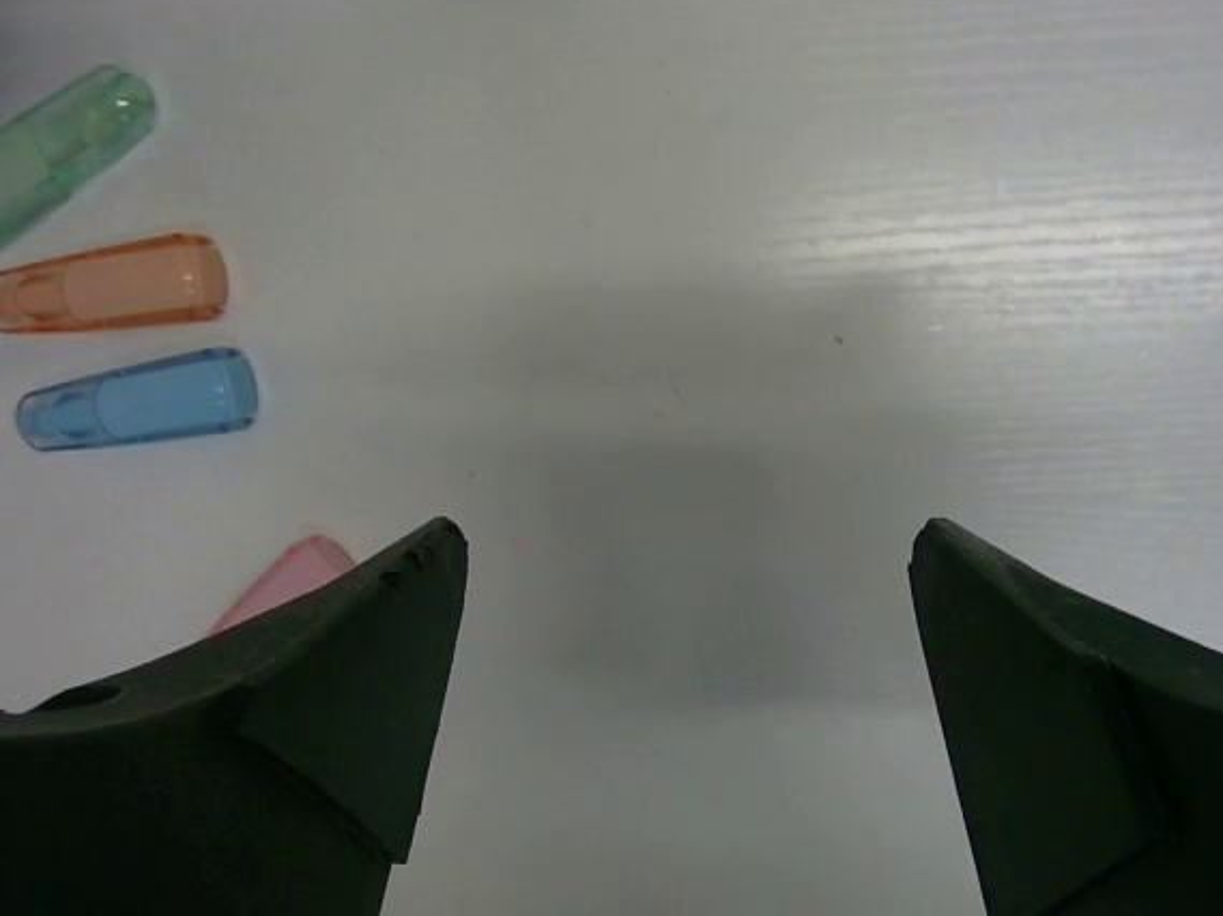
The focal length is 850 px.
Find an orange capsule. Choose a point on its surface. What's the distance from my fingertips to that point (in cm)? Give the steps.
Where the fingertips would meet: pixel (686, 538), depth: about 14.9 cm
Orange capsule: pixel (164, 280), depth: about 25.5 cm
Forward = object depth - fingertip depth = 25.5 - 14.9 = 10.6 cm
Right of the fingertips: about -16.1 cm
Down from the fingertips: about -6.1 cm
Distance = sqrt(forward^2 + right^2 + down^2) = sqrt(10.6^2 + (-16.1)^2 + (-6.1)^2) = 20.2 cm
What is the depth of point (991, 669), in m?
0.108
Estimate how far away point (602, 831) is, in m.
0.264
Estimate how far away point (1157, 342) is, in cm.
21.8
